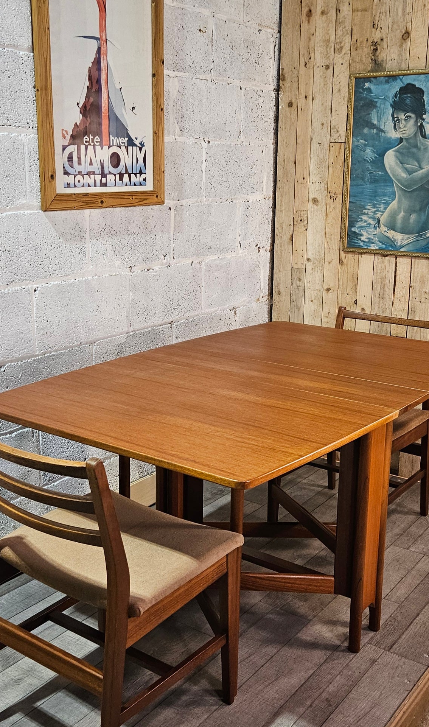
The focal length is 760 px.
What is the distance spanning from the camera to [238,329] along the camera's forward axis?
316 cm

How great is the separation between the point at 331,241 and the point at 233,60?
36.2 inches

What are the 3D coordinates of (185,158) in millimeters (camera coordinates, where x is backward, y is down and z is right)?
(-3224, -852, -120)

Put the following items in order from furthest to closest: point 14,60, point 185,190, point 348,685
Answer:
point 185,190
point 14,60
point 348,685

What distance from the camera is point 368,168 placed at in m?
3.48

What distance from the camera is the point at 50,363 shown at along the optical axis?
2709mm

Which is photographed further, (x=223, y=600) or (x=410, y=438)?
(x=410, y=438)

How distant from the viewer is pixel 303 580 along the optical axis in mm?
2224

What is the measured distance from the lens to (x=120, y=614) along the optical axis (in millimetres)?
1519

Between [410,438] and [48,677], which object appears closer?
[48,677]

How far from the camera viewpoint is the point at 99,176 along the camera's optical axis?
111 inches

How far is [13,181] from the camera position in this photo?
2488 mm

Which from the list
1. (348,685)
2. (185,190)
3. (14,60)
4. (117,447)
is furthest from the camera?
(185,190)

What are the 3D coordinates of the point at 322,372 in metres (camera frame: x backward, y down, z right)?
(-2.37, 0.03, 0.33)

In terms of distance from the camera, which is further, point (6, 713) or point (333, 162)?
point (333, 162)

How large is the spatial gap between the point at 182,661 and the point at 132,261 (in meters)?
1.60

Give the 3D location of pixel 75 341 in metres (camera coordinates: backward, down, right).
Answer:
(-2.81, -0.08, -0.51)

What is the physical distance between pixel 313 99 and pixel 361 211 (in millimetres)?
585

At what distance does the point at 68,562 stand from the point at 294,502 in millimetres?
1152

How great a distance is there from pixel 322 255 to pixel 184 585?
233 centimetres

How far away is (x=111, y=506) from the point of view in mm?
1451

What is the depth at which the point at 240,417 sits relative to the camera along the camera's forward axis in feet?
6.26

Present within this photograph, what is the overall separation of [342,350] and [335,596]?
0.84 metres
